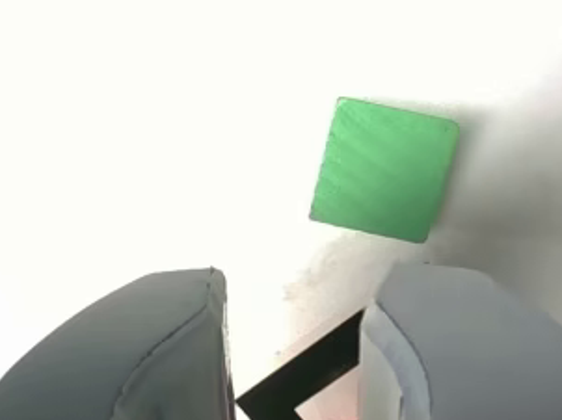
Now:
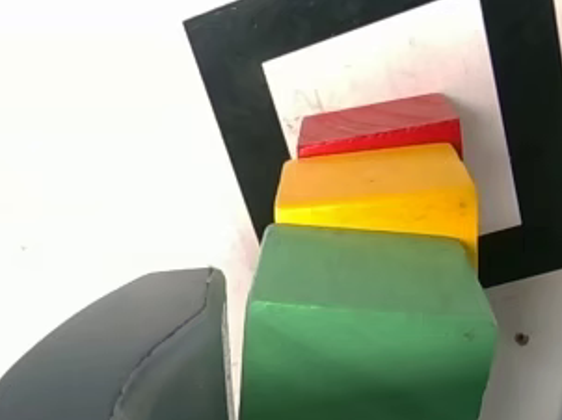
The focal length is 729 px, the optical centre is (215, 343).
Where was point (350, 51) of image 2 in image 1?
[349, 384]
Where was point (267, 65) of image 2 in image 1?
[298, 409]
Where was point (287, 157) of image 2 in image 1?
out of view
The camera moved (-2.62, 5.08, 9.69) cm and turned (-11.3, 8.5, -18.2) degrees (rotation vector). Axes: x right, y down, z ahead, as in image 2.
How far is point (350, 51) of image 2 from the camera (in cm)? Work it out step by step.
Same point in image 1: (349, 384)
Lens distortion: small
With the camera's turn undone = (349, 384) rotated by (11.3, -8.5, 18.2) degrees = (245, 265)
Disparity in y = 265 - 51 = 214 px
Pixels from centre = 265 - 343 = -78 px
Depth = (focal length * move down - pixels from centre * move ahead) / disparity = (729 * 5.08 - (-78) * 9.69) / 214 = (3703.32 - (-755.82)) / 214 = 4459.14 / 214 = 20.8 cm
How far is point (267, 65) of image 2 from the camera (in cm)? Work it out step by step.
Same point in image 1: (298, 409)
Lens distortion: small
With the camera's turn undone = (298, 409) rotated by (11.3, -8.5, 18.2) degrees = (189, 272)
Disparity in y = 272 - 65 = 207 px
Pixels from centre = 272 - 343 = -71 px
Depth = (focal length * move down - pixels from centre * move ahead) / disparity = (729 * 5.08 - (-71) * 9.69) / 207 = (3703.32 - (-687.99)) / 207 = 4391.31 / 207 = 21.2 cm
